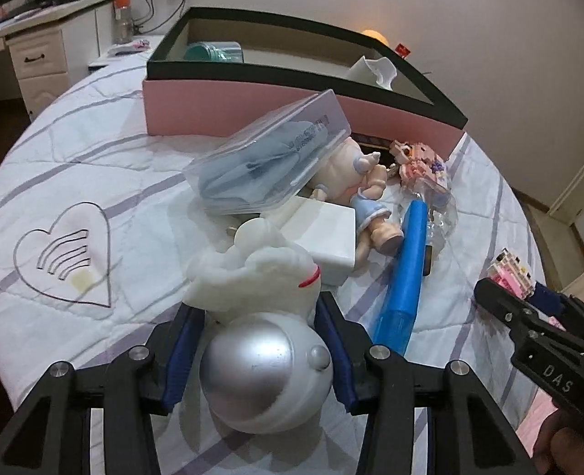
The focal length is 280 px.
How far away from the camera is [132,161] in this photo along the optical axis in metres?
0.156

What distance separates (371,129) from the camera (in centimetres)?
21.2

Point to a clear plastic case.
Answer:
(268, 154)

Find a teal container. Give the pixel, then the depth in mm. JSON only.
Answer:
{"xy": [217, 51], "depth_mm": 180}

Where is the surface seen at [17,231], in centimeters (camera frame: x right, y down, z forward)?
(-15.7, -0.2, 10.4)

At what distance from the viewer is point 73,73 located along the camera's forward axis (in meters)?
0.680

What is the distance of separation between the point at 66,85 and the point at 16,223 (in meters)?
1.040

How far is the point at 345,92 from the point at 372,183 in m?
0.079

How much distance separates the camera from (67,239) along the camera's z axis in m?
0.114

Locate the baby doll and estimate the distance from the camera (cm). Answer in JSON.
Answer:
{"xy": [359, 182], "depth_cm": 15.7}

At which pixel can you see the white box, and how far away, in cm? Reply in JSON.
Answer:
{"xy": [327, 236], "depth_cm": 13.4}

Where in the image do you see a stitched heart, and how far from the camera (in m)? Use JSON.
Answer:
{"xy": [67, 255], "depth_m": 0.109}

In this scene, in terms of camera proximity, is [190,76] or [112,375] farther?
[190,76]

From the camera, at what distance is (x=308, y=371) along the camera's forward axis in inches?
2.96

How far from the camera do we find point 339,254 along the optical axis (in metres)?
0.129

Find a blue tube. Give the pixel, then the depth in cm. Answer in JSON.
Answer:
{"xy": [404, 264], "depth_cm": 13.6}

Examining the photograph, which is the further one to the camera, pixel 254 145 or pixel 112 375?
pixel 254 145

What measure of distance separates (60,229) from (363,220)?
0.550 ft

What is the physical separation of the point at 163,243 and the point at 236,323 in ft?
0.224

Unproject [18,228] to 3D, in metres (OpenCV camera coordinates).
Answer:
(-0.157, -0.003, 0.105)

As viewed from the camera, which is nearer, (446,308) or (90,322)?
(90,322)

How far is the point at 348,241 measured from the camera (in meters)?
0.134

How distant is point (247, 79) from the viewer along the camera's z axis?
0.163 m
